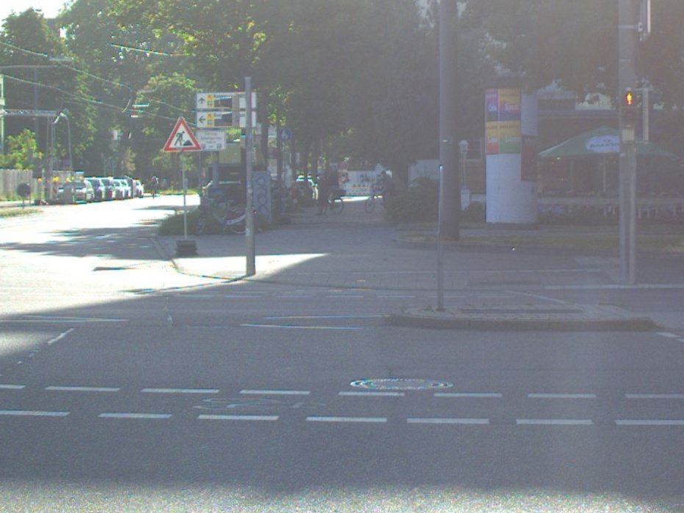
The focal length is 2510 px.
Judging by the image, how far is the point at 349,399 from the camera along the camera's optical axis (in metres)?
18.0

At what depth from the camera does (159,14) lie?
79.0m

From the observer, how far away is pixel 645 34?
40.4 meters

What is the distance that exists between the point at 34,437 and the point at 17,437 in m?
0.18

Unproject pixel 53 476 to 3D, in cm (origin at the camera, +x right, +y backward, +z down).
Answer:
(-153, -1337, 116)

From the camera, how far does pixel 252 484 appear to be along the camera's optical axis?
13.0 m

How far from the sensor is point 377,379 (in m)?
19.5

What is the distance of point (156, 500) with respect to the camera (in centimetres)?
1241

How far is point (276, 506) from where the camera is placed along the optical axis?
39.8ft

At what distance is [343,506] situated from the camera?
1219 cm

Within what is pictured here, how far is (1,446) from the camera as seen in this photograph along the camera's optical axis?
1473 cm

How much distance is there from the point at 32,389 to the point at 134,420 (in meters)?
2.13

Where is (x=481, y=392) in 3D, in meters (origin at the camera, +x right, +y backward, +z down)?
(1.03, -18.56, 1.00)

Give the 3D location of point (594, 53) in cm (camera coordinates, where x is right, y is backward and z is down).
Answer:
(468, -4631, -372)
